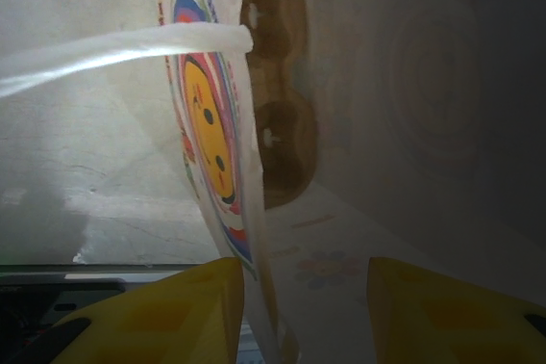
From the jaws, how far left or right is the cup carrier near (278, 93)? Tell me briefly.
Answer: 2.0 cm left, more or less.
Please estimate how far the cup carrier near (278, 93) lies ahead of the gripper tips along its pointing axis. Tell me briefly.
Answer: Estimated 22.7 cm.
